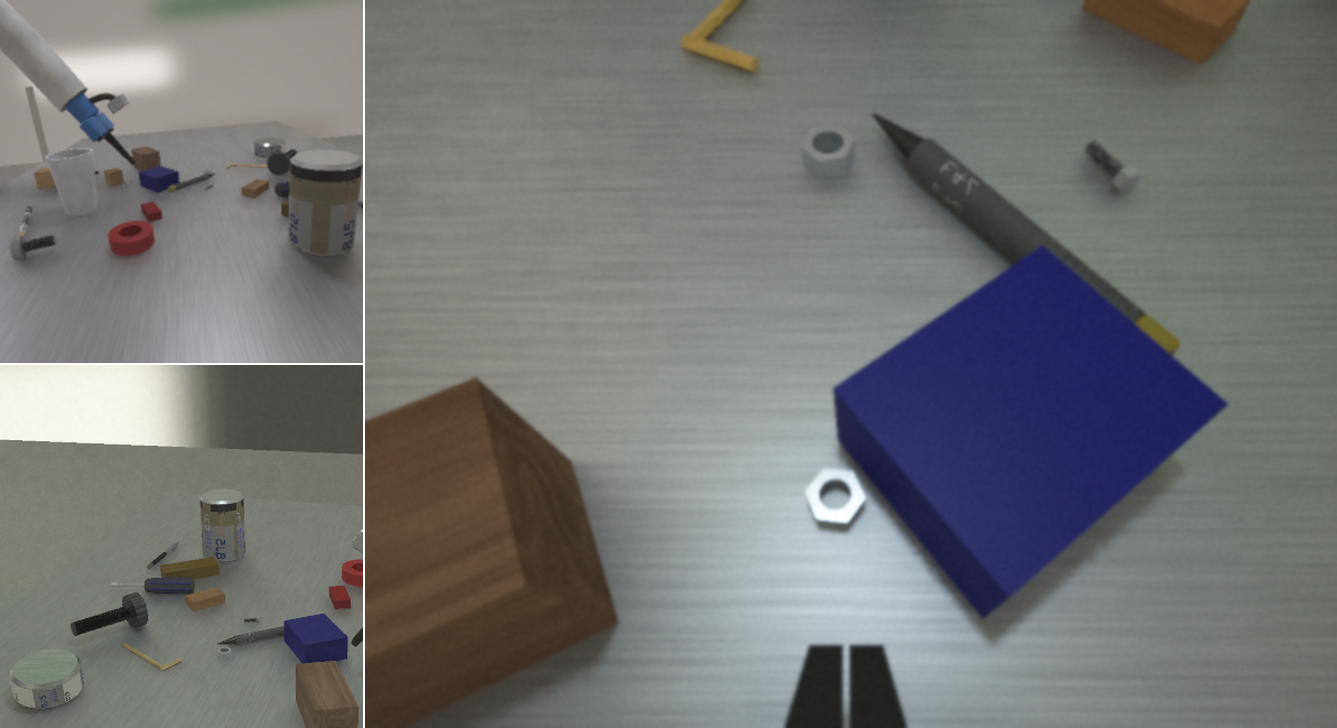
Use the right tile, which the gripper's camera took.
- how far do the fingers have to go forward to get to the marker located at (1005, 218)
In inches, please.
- 3.8 in
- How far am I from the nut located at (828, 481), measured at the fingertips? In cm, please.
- 5.7 cm
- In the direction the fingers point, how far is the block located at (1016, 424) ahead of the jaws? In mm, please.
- 36 mm
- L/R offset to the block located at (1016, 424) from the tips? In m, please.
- Right by 0.037 m
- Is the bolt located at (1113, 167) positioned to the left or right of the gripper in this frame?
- Right
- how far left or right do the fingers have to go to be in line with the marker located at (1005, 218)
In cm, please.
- Right by 4.8 cm
